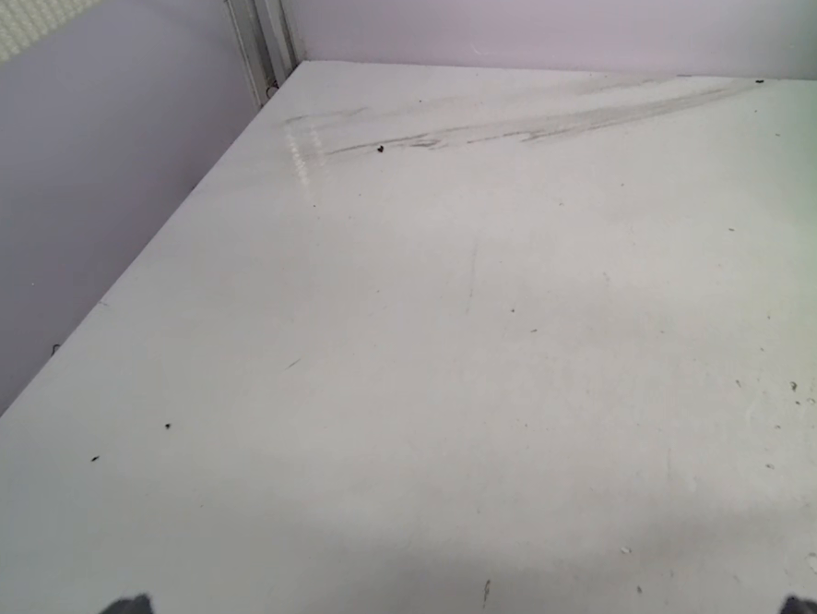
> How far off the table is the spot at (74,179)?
about 3 cm
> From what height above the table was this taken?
about 19 cm
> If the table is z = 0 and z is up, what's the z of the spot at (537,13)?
about 2 cm
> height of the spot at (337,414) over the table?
about 0 cm
